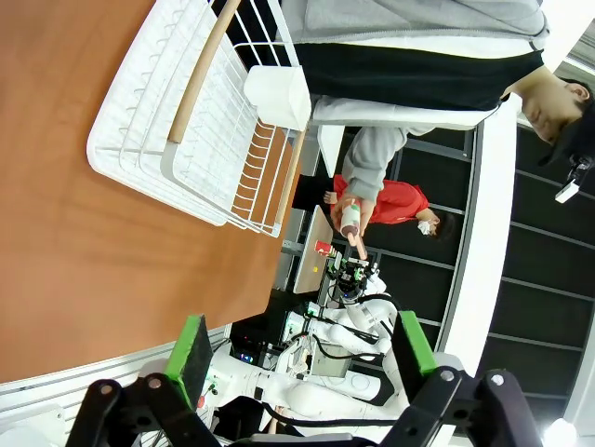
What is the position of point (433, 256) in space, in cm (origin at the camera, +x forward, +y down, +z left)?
(355.1, 31.3, -152.3)

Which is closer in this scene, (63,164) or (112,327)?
(63,164)

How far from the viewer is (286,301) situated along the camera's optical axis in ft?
6.116

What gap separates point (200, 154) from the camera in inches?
22.56

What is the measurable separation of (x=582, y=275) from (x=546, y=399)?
1.586 m

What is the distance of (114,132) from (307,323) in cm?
187.8

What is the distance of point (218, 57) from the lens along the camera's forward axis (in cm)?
54.5

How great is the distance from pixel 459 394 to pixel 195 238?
1.944 ft

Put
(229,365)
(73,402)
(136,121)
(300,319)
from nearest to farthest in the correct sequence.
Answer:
1. (136,121)
2. (73,402)
3. (229,365)
4. (300,319)

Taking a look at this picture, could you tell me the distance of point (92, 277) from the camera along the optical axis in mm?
375

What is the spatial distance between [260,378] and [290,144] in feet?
2.561

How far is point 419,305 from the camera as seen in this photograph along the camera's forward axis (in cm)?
352.8

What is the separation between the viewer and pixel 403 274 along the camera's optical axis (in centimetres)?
361.3

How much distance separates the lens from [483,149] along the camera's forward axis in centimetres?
327.0

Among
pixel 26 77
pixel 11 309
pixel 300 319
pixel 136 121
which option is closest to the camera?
pixel 26 77

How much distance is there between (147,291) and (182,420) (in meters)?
0.473

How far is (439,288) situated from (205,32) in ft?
11.824

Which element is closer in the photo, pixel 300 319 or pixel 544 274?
pixel 300 319

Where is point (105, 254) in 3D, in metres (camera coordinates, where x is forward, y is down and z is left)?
(0.394, 0.034, 0.252)

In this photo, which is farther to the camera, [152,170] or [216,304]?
[216,304]

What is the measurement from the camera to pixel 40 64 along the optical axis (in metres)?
0.226

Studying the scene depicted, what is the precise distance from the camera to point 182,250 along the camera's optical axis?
0.590m

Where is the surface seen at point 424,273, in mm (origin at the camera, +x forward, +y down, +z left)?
(3550, 497, -1413)
